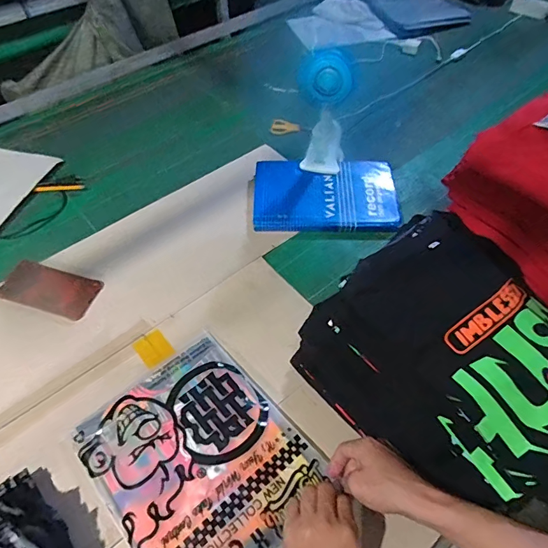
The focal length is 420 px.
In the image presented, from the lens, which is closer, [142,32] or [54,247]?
[54,247]

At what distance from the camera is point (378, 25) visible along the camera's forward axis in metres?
1.258

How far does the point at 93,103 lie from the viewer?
1.065m

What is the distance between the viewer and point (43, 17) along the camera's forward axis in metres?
1.459

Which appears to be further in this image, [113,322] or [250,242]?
[250,242]

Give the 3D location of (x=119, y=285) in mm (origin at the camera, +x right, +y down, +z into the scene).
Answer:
(-273, 21, 742)

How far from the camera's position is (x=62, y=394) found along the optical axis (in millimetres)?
628

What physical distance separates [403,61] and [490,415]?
1.093 m

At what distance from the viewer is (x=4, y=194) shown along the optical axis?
0.871 meters

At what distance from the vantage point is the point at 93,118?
3.393 feet

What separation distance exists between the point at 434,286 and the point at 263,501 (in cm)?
33.1

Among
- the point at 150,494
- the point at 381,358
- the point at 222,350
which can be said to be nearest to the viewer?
the point at 381,358

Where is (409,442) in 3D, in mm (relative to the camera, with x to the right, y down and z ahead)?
(159, 198, 492)

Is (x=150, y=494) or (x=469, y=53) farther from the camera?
(x=469, y=53)

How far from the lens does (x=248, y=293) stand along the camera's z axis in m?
0.728

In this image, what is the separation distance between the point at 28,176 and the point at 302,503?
84.9 cm

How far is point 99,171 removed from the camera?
0.901m

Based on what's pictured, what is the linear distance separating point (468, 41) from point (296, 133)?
73.6 cm

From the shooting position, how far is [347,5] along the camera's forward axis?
129.5 cm

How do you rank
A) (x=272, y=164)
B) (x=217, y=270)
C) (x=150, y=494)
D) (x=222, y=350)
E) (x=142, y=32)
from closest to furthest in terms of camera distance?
(x=150, y=494) → (x=222, y=350) → (x=217, y=270) → (x=272, y=164) → (x=142, y=32)

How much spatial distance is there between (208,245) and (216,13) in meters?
1.585

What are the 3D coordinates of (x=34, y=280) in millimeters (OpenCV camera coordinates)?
(-425, 12, 745)

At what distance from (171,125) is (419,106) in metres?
0.608
